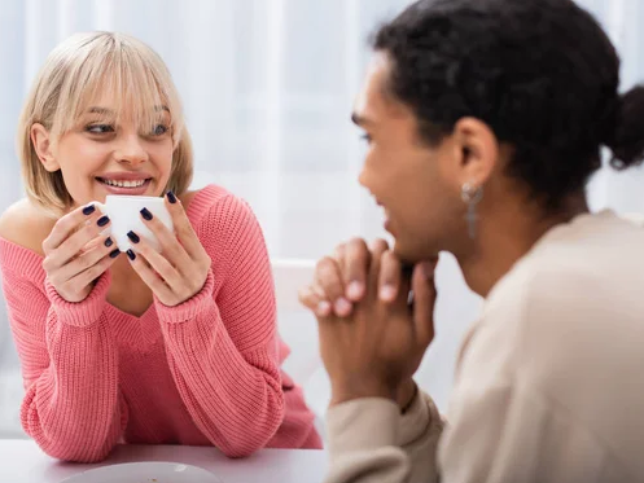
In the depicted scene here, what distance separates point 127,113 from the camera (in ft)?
4.79

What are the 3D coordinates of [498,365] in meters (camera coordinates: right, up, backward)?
(0.16, -0.11, -0.74)

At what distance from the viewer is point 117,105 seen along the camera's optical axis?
1.45 m

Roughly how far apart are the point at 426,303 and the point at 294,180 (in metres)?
1.93

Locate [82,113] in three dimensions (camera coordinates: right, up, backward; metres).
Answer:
(-0.41, 0.22, -1.46)

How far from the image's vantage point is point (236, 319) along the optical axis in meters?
1.46

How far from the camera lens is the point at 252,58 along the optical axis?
2894 millimetres

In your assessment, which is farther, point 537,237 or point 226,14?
point 226,14

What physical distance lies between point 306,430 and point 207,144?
152 cm

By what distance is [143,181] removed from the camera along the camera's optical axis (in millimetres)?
1481

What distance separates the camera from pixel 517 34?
2.73ft

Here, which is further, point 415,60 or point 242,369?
point 242,369

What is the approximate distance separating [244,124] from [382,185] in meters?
2.05

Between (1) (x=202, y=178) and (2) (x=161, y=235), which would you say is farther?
(1) (x=202, y=178)

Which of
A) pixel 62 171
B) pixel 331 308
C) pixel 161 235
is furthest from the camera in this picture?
pixel 62 171

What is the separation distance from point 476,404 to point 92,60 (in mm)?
1004

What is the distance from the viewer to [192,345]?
135cm

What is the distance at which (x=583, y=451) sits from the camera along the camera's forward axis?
2.38ft

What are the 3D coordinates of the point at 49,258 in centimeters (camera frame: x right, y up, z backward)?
(-42, -3, -131)

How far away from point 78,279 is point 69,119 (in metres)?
0.31

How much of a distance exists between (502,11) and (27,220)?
3.47 feet

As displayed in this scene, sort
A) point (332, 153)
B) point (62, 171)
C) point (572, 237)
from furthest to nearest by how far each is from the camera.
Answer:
point (332, 153) > point (62, 171) > point (572, 237)

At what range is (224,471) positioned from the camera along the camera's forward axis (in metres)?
1.15
